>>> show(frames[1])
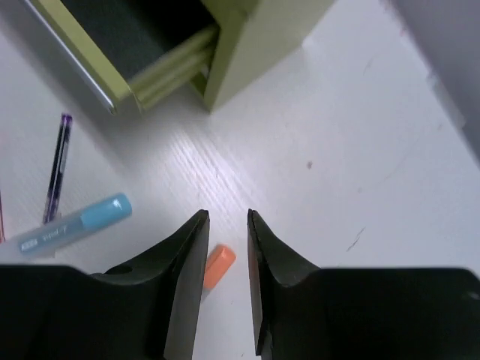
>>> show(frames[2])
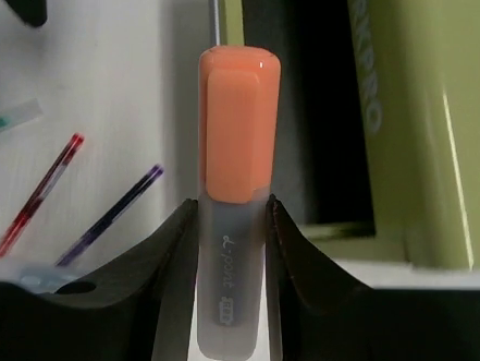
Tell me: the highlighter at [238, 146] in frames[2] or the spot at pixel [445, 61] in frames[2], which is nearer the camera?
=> The highlighter at [238, 146] in frames[2] is closer to the camera.
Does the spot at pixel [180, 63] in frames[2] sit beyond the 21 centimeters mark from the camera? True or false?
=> True
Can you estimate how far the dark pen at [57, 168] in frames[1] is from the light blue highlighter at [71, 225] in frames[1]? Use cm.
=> Looks like 6.0 centimeters.
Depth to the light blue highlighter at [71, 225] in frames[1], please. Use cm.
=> Depth: 27.4 centimeters.
